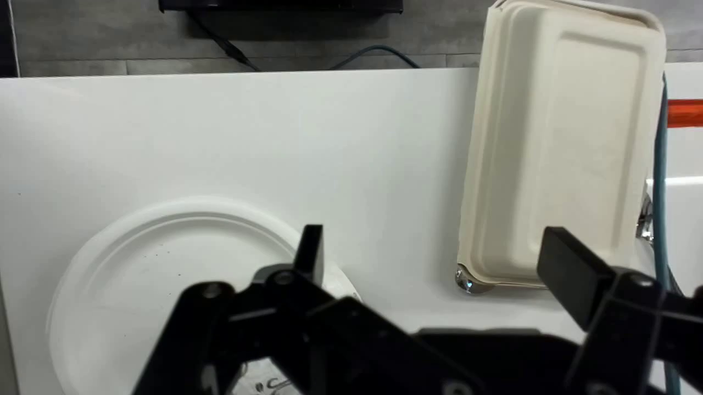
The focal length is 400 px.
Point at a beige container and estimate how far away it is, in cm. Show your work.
Pixel: (576, 143)
Endpoints: (471, 139), (652, 162)
Size in the image = sqrt((652 - 471)**2 + (162 - 139)**2) = 182 px
Actual size ~ 14.1 cm
Distance from the camera = focal length * actual size / size in the image = 400 * 14.1 / 182 = 31.0 cm
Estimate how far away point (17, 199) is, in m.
0.318
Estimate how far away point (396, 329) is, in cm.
8.8
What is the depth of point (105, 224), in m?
0.329
